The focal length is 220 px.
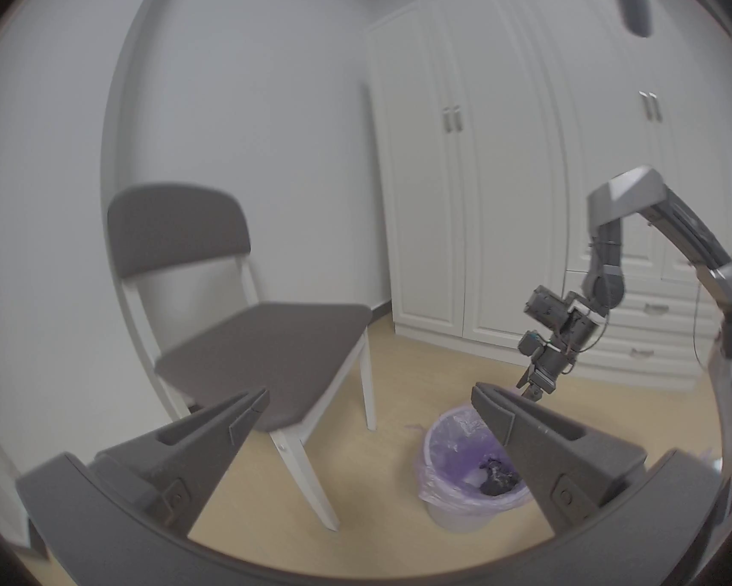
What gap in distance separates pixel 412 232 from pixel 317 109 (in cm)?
79.7

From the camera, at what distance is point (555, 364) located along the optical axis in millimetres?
292

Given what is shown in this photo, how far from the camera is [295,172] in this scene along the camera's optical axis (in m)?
0.869

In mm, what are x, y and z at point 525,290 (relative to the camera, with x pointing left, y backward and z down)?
(-624, -749, -3)

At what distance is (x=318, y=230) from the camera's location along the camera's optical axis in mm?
1013

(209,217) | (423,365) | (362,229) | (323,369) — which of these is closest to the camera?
(323,369)

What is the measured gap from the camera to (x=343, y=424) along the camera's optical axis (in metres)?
0.695

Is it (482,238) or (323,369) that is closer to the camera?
(323,369)

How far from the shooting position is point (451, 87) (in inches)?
25.55

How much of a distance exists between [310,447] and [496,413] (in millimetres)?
730

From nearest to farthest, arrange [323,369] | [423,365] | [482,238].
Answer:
[323,369] < [482,238] < [423,365]

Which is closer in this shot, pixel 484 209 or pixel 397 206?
pixel 484 209

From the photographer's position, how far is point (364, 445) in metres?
0.609

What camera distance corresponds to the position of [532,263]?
2.319ft

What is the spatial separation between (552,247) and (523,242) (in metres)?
0.108

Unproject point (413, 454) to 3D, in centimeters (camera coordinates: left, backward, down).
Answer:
(-13.7, -55.9, 47.3)

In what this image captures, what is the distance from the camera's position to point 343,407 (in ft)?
2.533

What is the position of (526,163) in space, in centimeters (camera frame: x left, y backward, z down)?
(-57.7, -60.4, -45.8)

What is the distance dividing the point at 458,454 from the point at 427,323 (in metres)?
0.766

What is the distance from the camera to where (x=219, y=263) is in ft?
2.295

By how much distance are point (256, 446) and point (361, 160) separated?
56.49 inches

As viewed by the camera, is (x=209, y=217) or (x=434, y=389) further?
(x=434, y=389)

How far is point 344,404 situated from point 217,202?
0.791 metres
